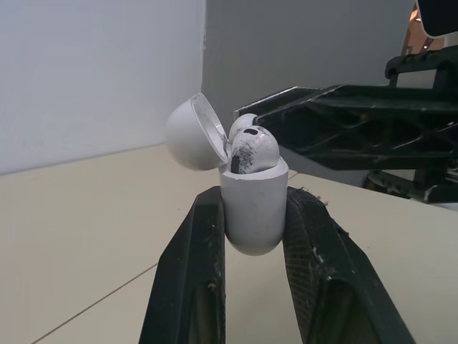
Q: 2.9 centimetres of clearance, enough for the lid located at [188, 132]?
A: Yes
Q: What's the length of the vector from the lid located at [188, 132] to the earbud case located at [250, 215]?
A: Roughly 2.8 centimetres
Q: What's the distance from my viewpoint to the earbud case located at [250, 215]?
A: Roughly 7.7 centimetres
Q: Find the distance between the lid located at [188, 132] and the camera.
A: Roughly 7.7 centimetres
